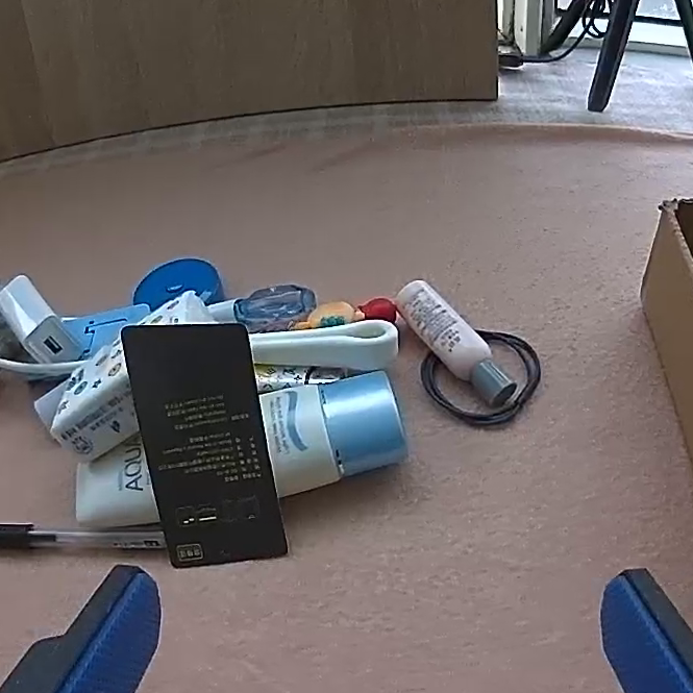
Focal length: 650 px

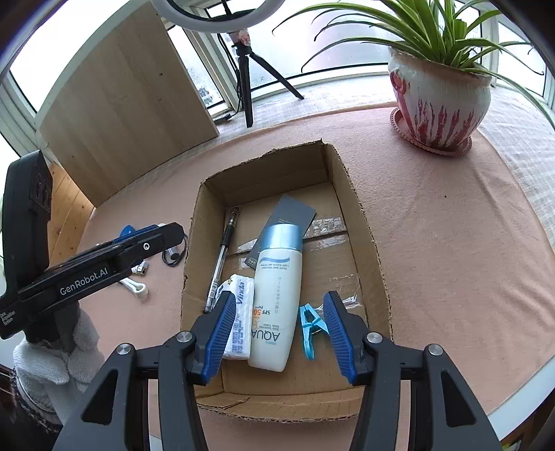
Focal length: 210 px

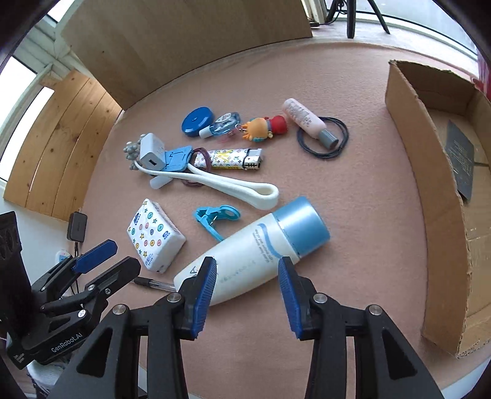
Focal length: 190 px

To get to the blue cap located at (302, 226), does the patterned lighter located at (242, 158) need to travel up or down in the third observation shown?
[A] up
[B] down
B
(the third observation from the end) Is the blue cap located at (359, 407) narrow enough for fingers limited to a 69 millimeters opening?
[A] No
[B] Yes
B
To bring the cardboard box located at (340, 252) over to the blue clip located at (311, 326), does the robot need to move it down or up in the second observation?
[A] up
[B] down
B
